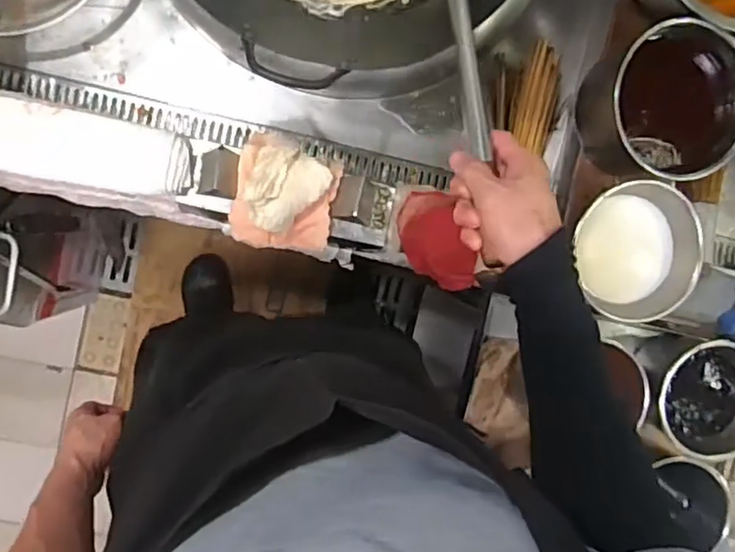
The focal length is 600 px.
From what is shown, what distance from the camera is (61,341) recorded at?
4.748 feet

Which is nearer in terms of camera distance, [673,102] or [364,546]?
[364,546]

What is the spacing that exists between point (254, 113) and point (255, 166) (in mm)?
150

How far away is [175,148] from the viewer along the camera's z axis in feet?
2.263

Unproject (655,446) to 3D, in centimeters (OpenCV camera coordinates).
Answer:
(36.5, 21.5, 75.3)

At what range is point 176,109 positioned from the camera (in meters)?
0.782

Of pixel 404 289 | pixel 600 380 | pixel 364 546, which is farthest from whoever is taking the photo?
pixel 404 289

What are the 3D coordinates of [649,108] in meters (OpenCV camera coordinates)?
(0.327, -0.194, 0.687)

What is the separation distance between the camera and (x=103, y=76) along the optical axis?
0.766 meters

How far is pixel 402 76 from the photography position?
0.786m

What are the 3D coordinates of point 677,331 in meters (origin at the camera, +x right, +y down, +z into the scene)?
(0.421, 0.075, 0.807)

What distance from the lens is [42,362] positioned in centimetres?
145.2

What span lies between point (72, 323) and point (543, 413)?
1.264 metres

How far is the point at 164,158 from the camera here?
689mm

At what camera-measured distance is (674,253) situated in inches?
29.00

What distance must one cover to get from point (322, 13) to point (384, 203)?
22.7 cm

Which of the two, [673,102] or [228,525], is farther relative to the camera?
[673,102]

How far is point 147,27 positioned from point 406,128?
349 mm

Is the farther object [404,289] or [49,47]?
[404,289]

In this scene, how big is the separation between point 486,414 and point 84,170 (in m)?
0.586

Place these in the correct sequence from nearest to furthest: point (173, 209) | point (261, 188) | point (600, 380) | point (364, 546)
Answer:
point (364, 546), point (600, 380), point (261, 188), point (173, 209)

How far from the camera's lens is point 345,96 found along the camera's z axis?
79.8cm

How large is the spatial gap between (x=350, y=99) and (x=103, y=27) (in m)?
0.315
